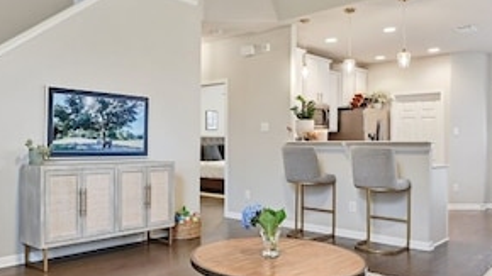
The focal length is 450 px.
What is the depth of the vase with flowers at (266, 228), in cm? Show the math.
Opposite edges: (265, 206), (265, 257)
Actual size ≈ 30.4 cm
Size in the image = 257 − 206 = 51 px
Distance = focal length × actual size / size in the image = 450 × 30.4 / 51 = 268.2 cm
